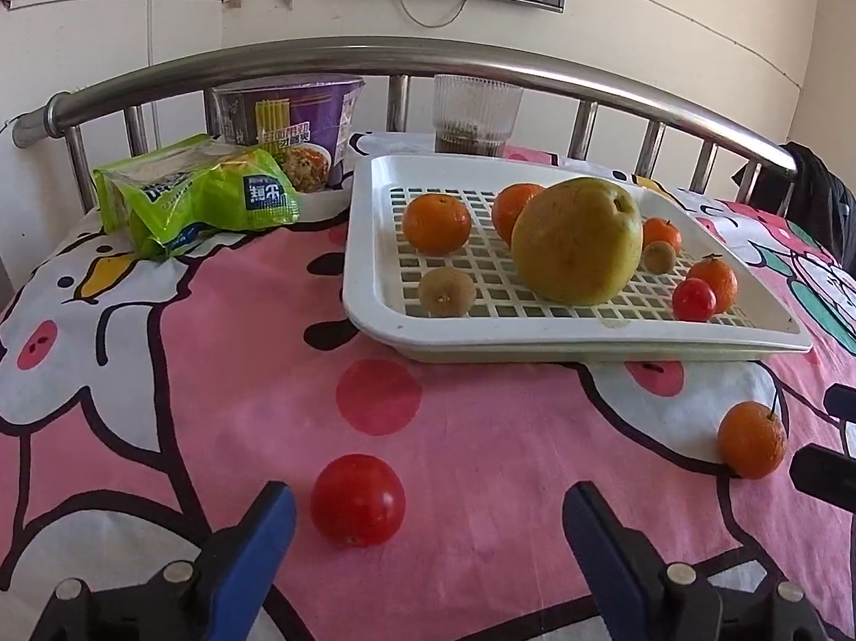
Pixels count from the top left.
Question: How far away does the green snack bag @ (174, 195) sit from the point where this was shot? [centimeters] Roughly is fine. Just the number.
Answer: 21

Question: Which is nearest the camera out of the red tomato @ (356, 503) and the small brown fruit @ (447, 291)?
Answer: red tomato

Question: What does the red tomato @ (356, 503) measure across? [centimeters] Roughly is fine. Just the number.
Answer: 3

